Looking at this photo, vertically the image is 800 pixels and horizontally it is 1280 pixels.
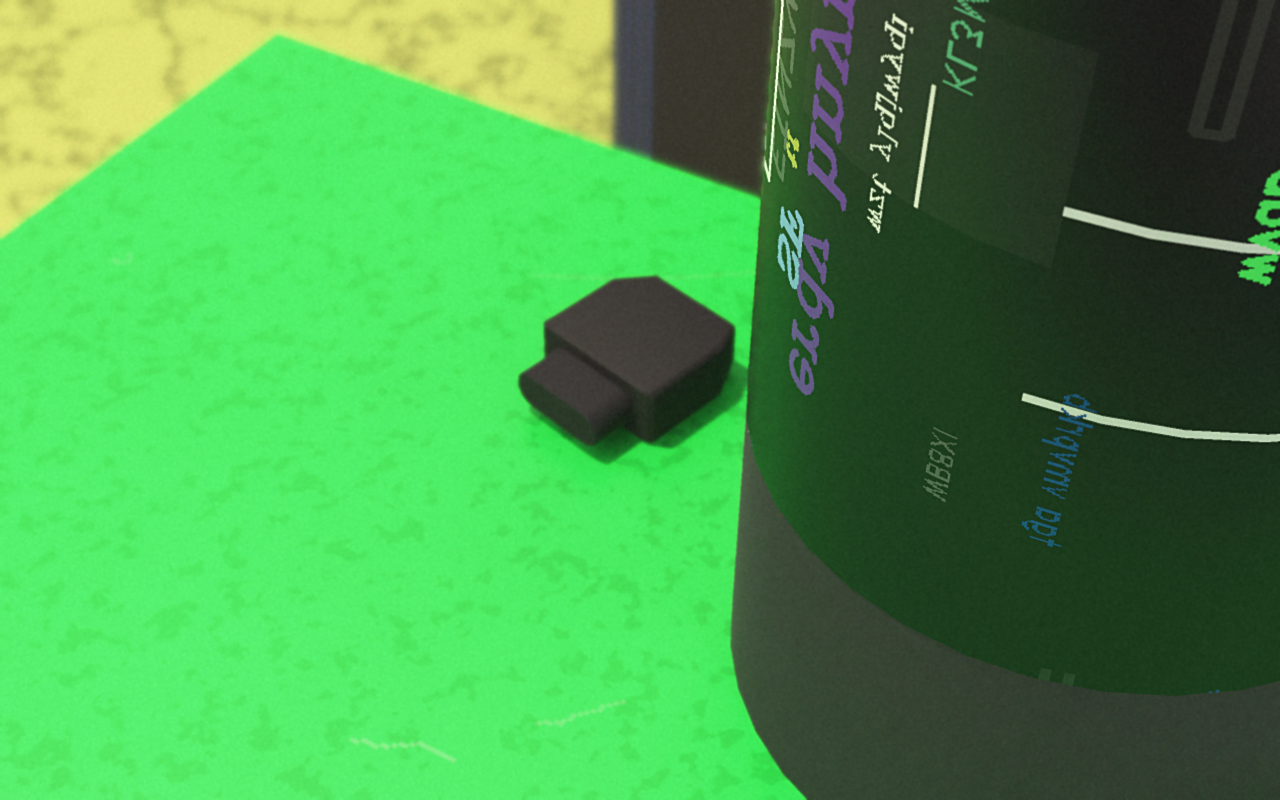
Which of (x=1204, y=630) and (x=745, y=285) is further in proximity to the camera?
(x=745, y=285)

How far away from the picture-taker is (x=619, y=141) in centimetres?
160.2

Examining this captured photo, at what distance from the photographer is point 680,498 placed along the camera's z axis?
0.239 meters

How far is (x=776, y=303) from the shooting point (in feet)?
0.558

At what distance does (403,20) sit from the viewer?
82.33 inches

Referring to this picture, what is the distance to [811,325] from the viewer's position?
6.40 inches

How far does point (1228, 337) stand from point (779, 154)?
4.5cm

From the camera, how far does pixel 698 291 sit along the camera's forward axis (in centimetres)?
27.1

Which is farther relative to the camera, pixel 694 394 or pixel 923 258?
pixel 694 394

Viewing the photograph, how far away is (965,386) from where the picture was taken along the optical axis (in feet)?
0.488

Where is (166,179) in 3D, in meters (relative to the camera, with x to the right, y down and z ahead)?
(-0.078, -0.036, 0.290)

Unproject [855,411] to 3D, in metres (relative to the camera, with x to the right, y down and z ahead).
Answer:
(0.020, 0.001, 0.161)

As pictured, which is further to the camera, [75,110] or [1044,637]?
[75,110]

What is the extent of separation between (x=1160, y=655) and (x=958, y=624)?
0.061 ft

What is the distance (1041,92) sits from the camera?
0.418 feet

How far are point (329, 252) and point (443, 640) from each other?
0.081 meters

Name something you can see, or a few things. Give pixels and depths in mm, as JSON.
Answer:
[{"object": "plug", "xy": [629, 360], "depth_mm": 244}]

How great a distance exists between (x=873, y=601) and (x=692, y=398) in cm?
7.8
